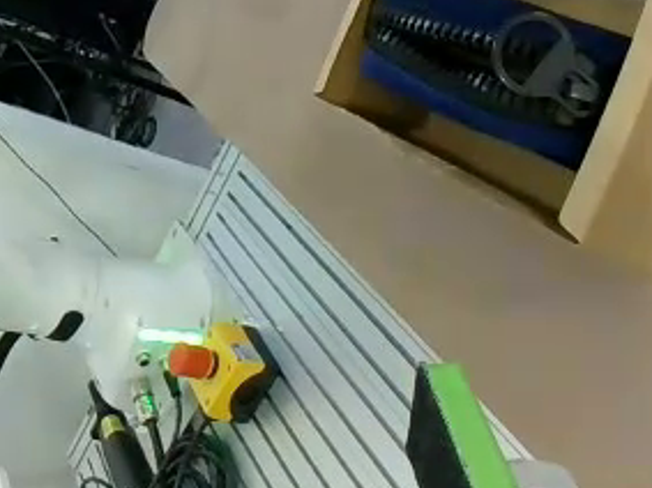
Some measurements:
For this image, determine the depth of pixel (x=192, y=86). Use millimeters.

Approx. 863 millimeters.

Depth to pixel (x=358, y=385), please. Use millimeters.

Approx. 780 millimeters.

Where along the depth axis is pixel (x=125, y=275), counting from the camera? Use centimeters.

Approx. 93.0 centimeters.

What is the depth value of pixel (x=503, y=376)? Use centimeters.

Approx. 48.8 centimeters.

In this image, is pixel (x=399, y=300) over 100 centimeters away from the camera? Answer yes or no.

No.

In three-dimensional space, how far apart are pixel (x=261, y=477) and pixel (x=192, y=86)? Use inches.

Approx. 16.5 inches.

